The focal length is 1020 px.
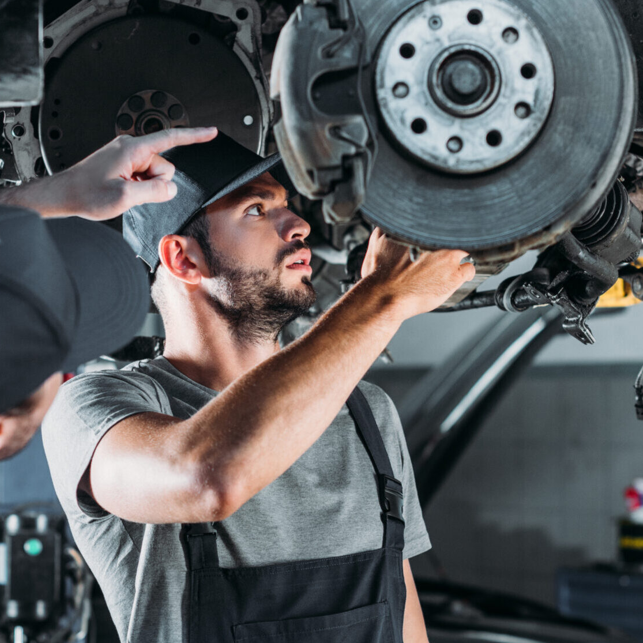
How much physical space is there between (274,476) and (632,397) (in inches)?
233

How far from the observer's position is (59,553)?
249cm

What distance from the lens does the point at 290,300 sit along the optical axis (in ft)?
4.80

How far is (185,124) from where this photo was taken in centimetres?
161

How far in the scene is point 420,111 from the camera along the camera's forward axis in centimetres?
96

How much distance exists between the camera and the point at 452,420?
3.35 meters

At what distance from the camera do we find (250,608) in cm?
123

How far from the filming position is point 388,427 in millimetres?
1489

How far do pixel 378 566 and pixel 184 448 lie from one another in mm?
410

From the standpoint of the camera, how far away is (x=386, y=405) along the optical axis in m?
1.51

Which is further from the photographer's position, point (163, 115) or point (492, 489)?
point (492, 489)

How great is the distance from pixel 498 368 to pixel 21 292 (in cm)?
273

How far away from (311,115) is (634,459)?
6.36 metres

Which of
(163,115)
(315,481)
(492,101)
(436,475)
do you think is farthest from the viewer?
(436,475)

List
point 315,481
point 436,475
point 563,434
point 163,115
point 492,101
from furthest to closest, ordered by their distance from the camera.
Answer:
point 563,434
point 436,475
point 163,115
point 315,481
point 492,101

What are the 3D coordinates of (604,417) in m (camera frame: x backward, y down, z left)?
(-7.02, 0.67, -1.96)

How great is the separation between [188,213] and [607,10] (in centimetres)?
68

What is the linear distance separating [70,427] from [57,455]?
53 millimetres

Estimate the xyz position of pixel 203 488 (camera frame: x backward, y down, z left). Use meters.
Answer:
(-1.02, 0.17, 0.12)

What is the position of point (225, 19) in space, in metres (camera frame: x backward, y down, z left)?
(-1.65, -0.48, 0.15)

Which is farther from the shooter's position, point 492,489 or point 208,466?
point 492,489

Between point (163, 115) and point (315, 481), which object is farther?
point (163, 115)

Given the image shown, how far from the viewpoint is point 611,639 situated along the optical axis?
10.1 feet
